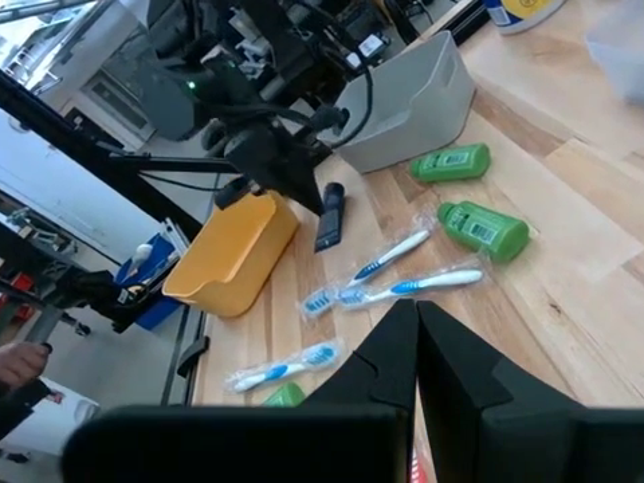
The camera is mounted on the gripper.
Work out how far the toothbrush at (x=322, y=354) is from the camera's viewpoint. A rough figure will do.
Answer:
about 16 inches
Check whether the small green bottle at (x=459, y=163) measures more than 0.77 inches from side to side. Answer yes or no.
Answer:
yes
